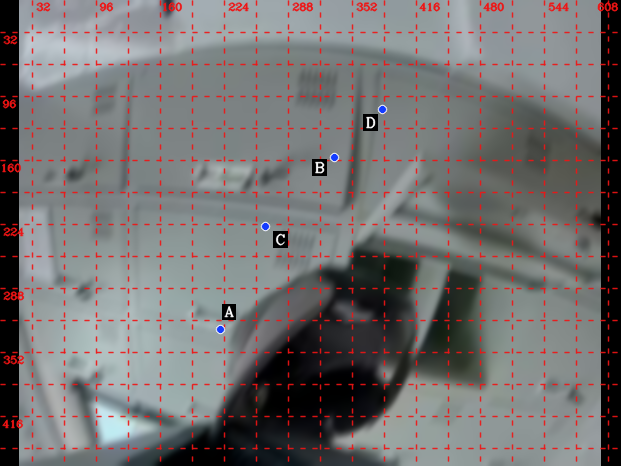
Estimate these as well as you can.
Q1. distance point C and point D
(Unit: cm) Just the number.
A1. 29.1

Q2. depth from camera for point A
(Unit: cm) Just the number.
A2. 50.3

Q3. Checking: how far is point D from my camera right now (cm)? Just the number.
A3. 46.7

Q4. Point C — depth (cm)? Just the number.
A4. 48.5

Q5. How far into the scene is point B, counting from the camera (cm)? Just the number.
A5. 46.4

